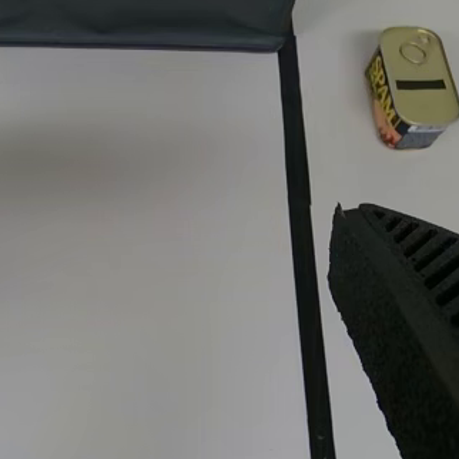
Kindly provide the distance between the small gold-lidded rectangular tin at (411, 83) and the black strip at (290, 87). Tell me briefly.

I get 0.104 m.

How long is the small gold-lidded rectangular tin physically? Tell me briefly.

About 0.107 m.

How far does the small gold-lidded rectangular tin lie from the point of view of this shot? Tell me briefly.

Somewhere near 0.465 m.

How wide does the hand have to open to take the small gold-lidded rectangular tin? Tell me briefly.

roughly 0.065 m

